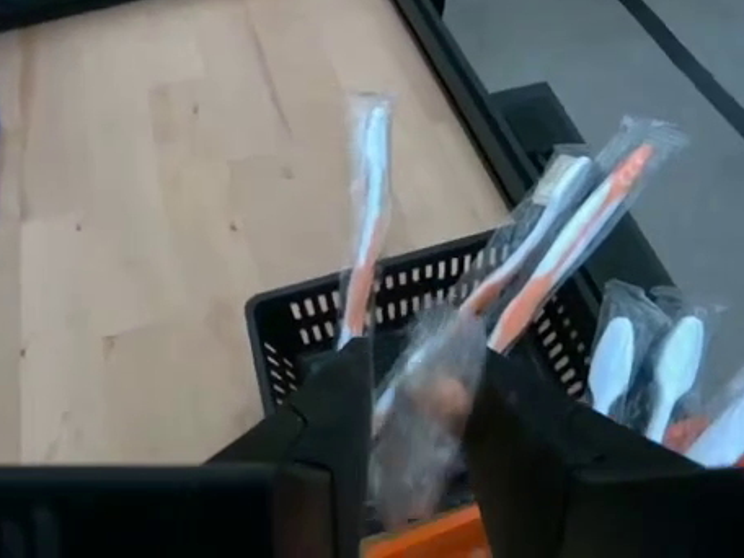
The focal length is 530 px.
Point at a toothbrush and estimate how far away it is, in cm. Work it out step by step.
Pixel: (679, 354)
Opposite edges: (654, 373), (692, 384)
Size in pixels = √((692 - 654)² + (384 - 373)²) = 40 px
Actual size ≈ 1.4 cm
Distance from the camera = focal length · actual size / size in pixels = 530 · 1.4 / 40 = 18.6 cm
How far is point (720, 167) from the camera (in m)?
1.378
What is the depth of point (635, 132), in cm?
25.2
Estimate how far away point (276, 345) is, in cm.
25.7
